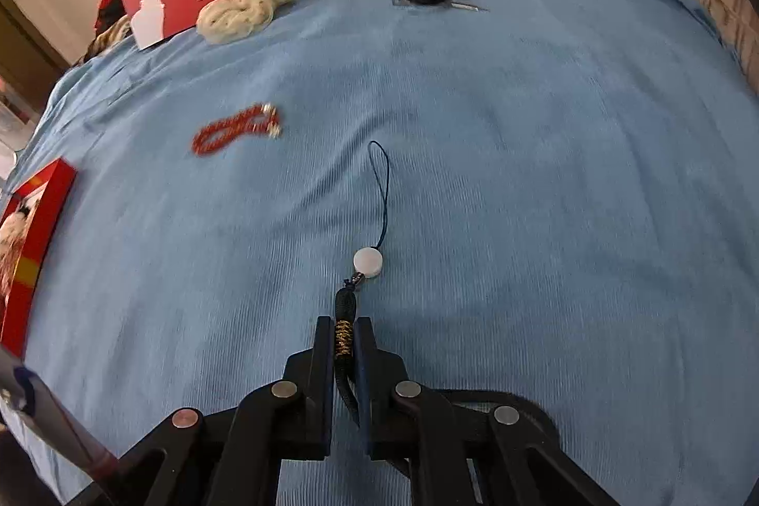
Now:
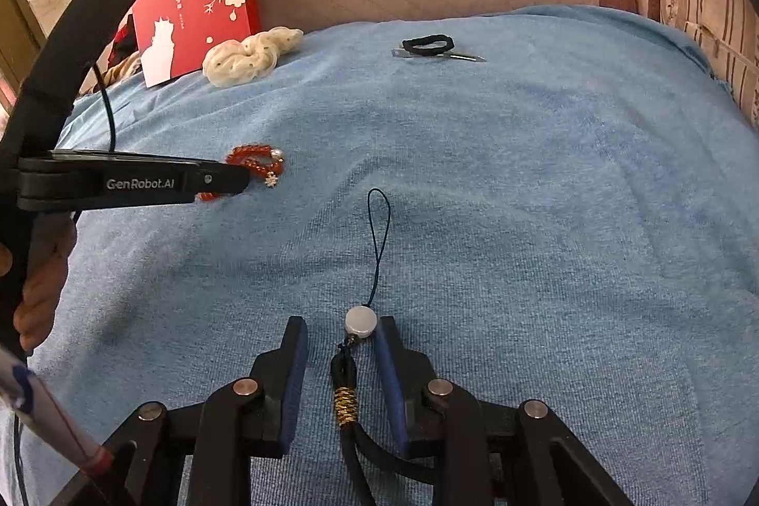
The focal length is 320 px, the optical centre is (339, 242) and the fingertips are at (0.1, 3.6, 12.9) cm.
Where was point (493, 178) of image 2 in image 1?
[498, 133]
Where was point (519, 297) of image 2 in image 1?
[523, 256]
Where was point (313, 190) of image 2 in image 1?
[321, 147]
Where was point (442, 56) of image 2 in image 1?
[443, 5]
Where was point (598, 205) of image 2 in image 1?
[601, 168]
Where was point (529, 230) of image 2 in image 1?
[533, 187]
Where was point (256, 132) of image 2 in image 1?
[259, 90]
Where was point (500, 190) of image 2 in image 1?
[505, 145]
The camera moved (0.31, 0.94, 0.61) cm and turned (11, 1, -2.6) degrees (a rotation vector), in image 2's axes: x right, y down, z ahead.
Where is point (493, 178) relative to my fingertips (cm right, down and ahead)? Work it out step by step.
Same point in image 1: (498, 133)
Lens distortion: too large to triangulate
Depth by eye ≈ 14.9 cm
Right of the camera ≈ 7.9 cm
Down from the camera ≈ -3.3 cm
Offset = (right, down, depth) − fingertips = (7.9, -3.3, 14.9) − (0.1, 3.6, 12.9) = (7.8, -6.9, 2.0) cm
Between the fingers? no
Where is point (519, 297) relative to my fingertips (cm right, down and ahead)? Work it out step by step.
Same point in image 1: (523, 256)
Lens distortion: too large to triangulate
Depth by eye ≈ 11.0 cm
Right of the camera ≈ 7.1 cm
Down from the camera ≈ 2.2 cm
Offset = (right, down, depth) − fingertips = (7.1, 2.2, 11.0) − (0.1, 3.6, 12.9) = (7.0, -1.4, -1.9) cm
Between the fingers? no
